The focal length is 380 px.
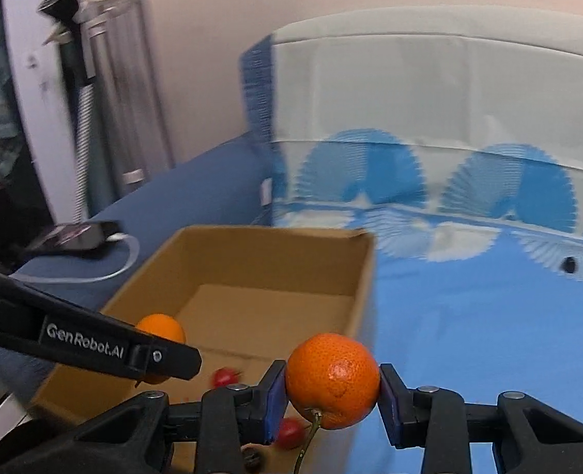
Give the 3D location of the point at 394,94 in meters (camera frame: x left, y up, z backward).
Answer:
(-0.186, 0.274, -0.678)

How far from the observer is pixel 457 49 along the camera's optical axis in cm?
60.1

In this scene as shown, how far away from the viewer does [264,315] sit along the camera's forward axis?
515mm

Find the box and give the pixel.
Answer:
(362, 270)

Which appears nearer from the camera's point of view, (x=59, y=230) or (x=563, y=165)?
(x=59, y=230)

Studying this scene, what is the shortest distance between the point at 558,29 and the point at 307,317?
0.669 m

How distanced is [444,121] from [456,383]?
1.550ft

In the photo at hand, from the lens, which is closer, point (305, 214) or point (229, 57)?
point (305, 214)

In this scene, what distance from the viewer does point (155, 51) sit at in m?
1.065

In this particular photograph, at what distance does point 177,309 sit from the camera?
538 millimetres

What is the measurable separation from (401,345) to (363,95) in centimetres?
47.7

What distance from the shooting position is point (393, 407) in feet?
0.318

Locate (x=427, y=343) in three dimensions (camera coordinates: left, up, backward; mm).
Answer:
(-173, -135, -459)

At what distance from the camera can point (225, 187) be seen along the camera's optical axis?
2.310ft

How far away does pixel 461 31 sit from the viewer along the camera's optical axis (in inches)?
23.14

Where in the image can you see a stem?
[315, 425]

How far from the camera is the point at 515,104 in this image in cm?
58.1

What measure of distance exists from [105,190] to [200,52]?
18.47 inches

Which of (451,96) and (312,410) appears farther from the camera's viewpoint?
(451,96)

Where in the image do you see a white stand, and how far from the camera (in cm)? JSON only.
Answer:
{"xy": [83, 137], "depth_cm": 81.2}
